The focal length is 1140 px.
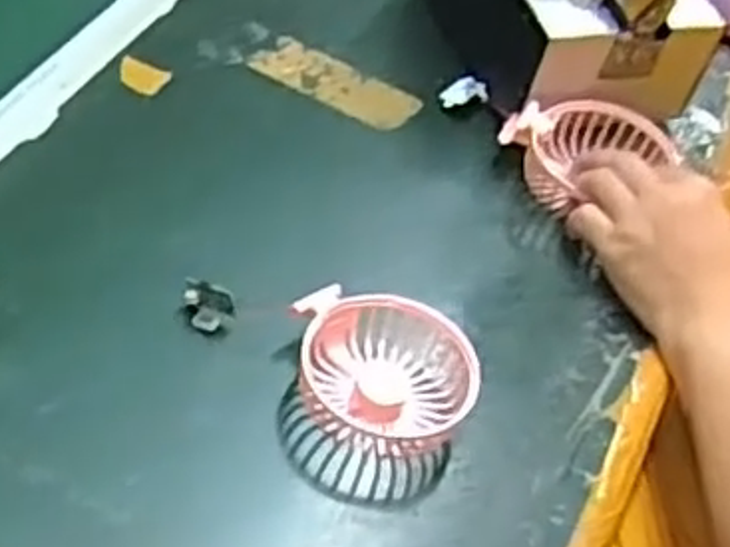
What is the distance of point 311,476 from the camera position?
565mm

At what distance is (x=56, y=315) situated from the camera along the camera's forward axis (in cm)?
59.1

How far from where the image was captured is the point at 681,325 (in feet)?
2.11

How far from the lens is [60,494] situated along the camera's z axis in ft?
1.72

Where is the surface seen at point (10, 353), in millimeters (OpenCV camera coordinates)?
(-182, 41, 569)

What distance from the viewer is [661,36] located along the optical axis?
2.444ft

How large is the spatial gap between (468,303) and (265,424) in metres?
0.15

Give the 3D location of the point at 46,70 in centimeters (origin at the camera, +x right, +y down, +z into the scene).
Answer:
(-20.9, -13.3, 74.2)

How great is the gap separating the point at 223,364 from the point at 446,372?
4.56 inches

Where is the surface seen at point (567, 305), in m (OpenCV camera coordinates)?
(0.113, 0.019, 0.672)

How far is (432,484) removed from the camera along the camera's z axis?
1.885ft

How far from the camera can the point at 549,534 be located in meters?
0.56

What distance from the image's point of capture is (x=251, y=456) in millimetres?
561

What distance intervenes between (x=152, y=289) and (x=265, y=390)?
0.284 feet

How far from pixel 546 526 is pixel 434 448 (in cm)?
6.7

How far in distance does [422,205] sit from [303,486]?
0.700ft

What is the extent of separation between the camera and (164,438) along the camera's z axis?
1.819 ft

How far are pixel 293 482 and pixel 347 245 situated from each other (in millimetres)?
164
